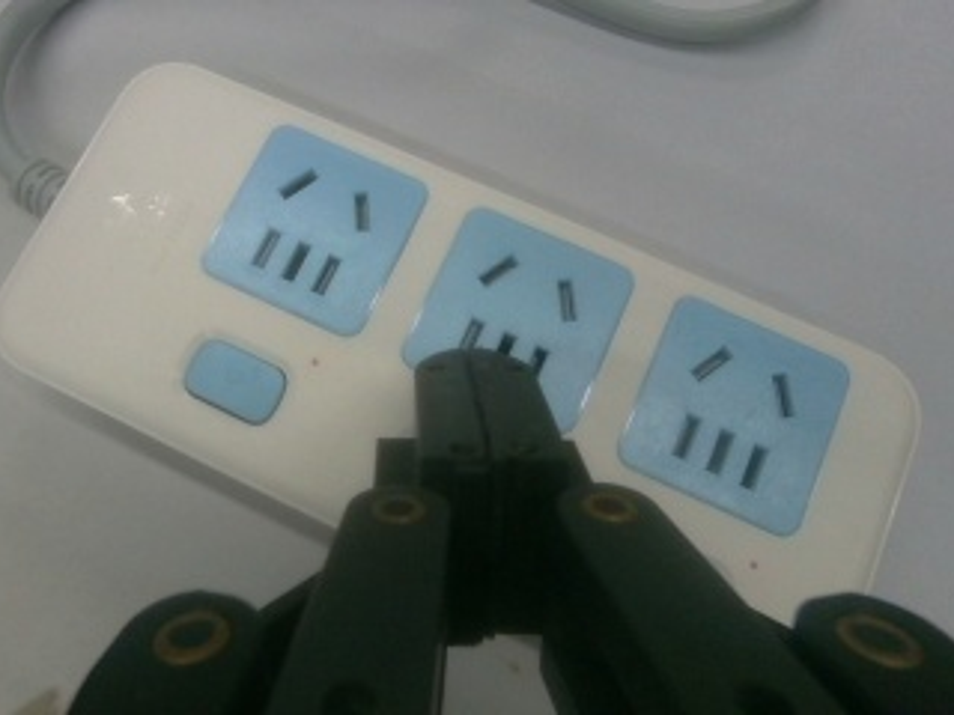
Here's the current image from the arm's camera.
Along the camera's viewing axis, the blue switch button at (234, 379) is 4.6 inches out.
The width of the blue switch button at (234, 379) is 0.4 inches.
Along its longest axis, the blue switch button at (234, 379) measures 0.7 inches.
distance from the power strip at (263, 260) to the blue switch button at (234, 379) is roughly 0.9 inches
